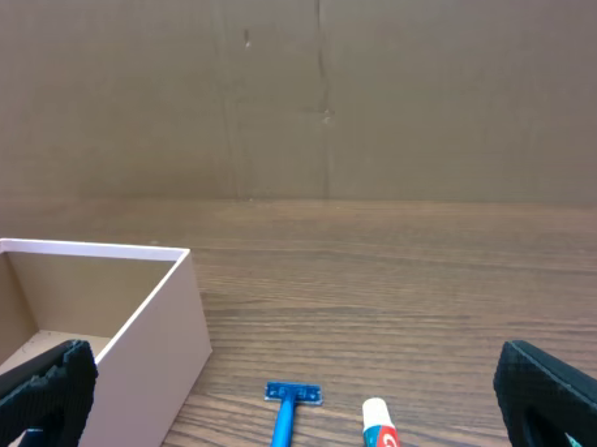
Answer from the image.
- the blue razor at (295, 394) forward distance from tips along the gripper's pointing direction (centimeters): 15.6
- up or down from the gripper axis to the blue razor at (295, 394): down
